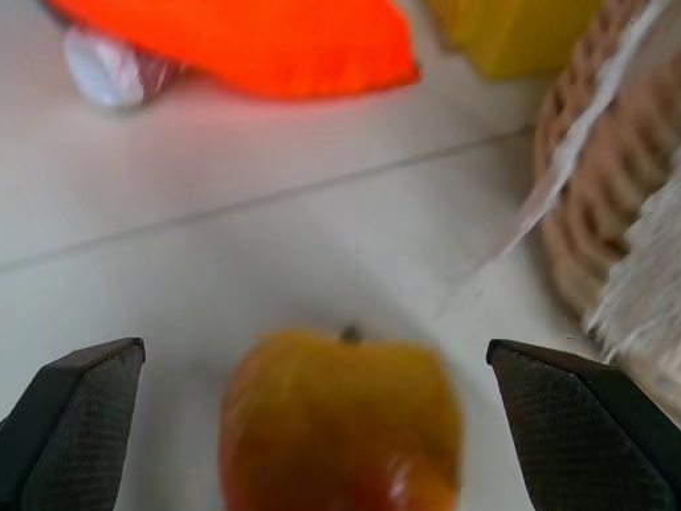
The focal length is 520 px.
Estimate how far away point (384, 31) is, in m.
0.206
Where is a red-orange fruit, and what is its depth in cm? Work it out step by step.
Pixel: (339, 475)
Edge pixels: (221, 480), (460, 488)
Span in the image = √((460 − 221)² + (488 − 480)²) = 239 px
Physical span ≈ 4.8 cm
Distance from the camera = focal length × physical span / span in the image = 520 × 4.8 / 239 = 10.4 cm
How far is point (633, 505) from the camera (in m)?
0.063
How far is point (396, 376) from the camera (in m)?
0.108
